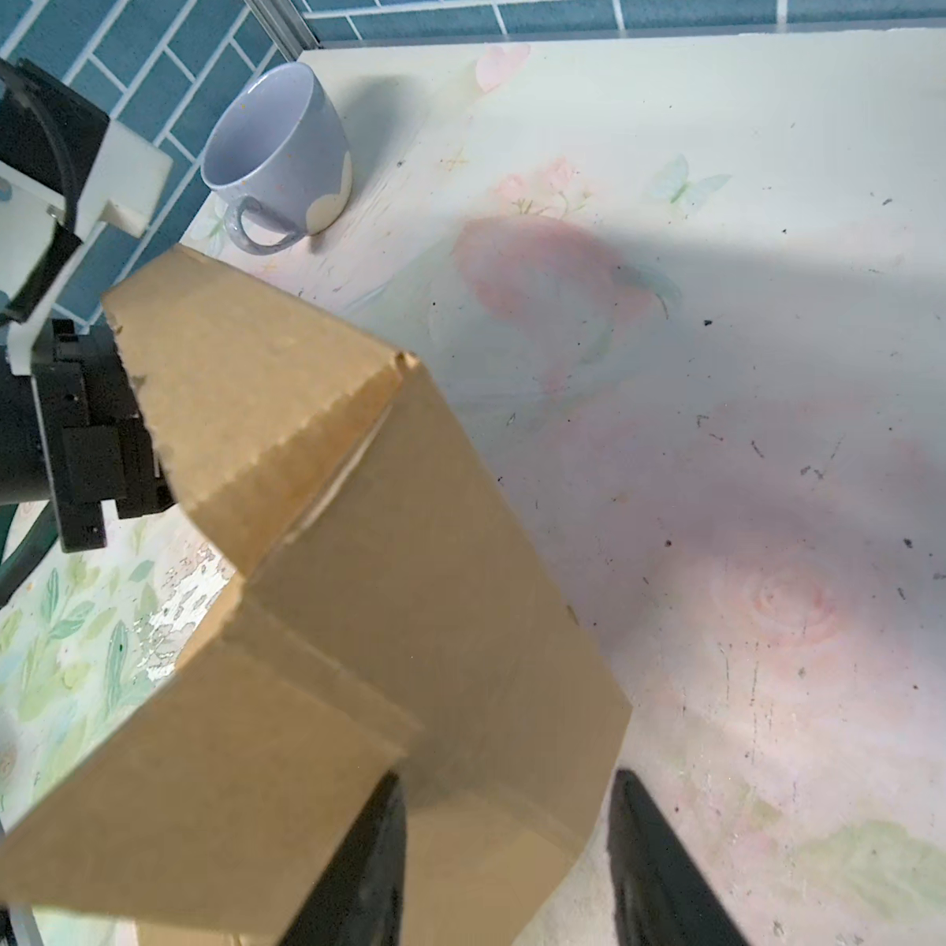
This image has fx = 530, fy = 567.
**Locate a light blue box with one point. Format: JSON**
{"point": null}

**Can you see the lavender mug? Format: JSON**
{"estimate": true}

